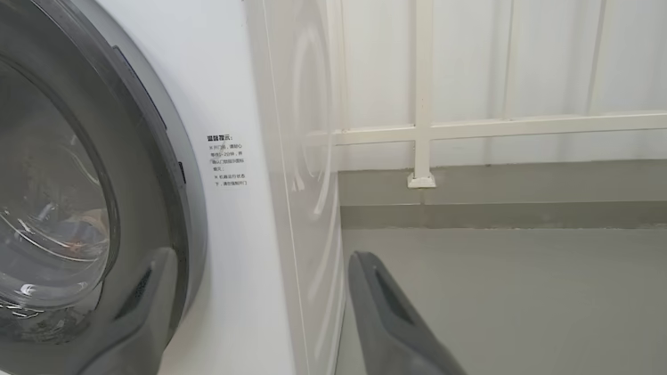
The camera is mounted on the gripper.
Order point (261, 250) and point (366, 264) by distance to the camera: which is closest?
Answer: Point (366, 264)
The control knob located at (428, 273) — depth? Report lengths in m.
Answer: Not in this picture
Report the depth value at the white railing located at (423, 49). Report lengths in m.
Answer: ~1.024 m
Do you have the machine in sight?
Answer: Yes
